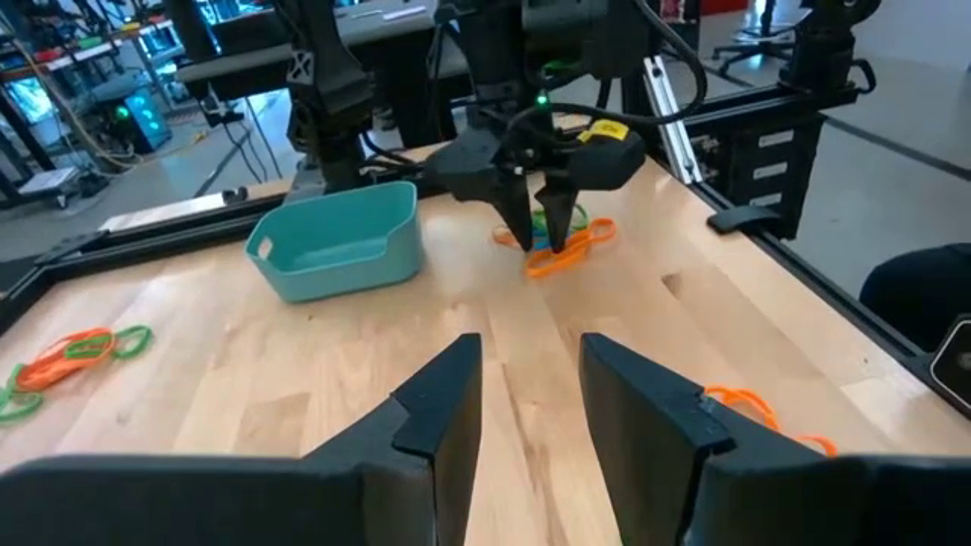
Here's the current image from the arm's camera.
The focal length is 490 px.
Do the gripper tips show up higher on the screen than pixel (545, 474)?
Yes.
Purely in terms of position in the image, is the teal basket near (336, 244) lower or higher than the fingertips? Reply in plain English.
The teal basket near (336, 244) is higher in the image.
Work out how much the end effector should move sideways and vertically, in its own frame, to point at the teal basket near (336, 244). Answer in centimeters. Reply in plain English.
Go 17.1 cm left and 8.6 cm down.
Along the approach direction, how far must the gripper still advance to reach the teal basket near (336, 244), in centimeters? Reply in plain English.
Roughly 39.3 cm.
